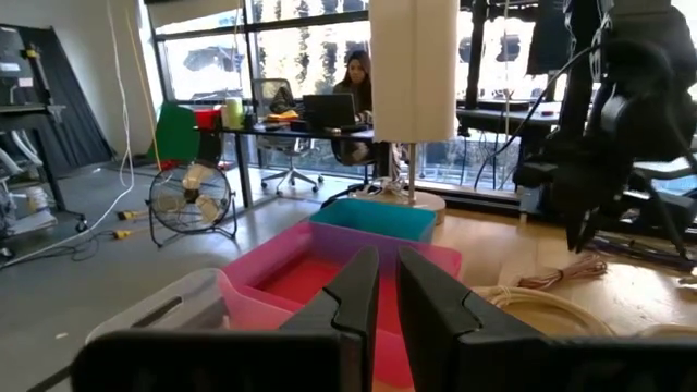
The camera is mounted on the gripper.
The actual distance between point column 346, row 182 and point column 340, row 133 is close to 1.48 m.
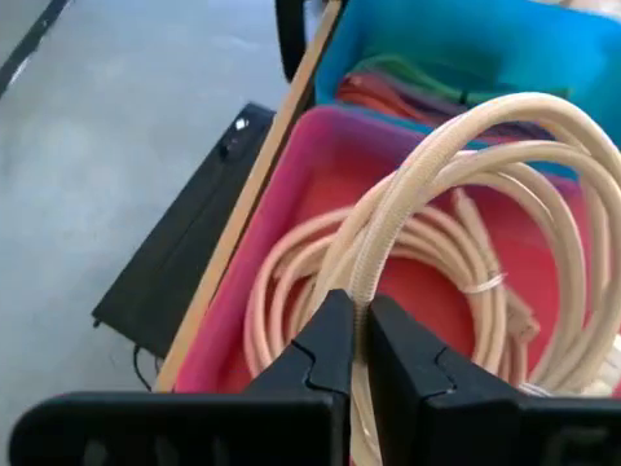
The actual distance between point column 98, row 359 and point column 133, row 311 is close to 0.59 m.
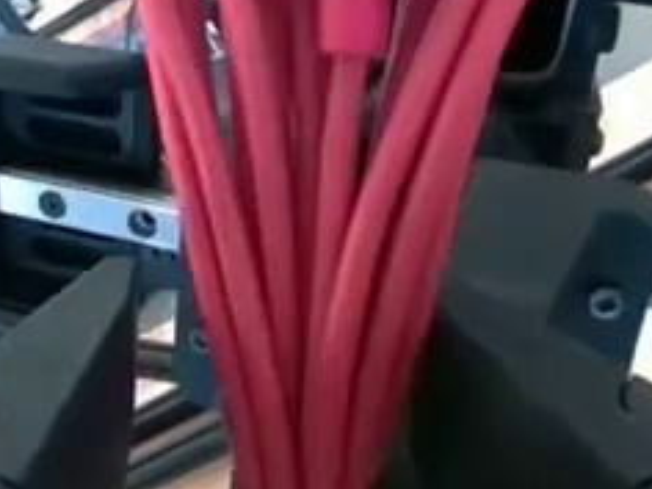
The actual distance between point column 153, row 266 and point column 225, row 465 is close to 0.51 m.
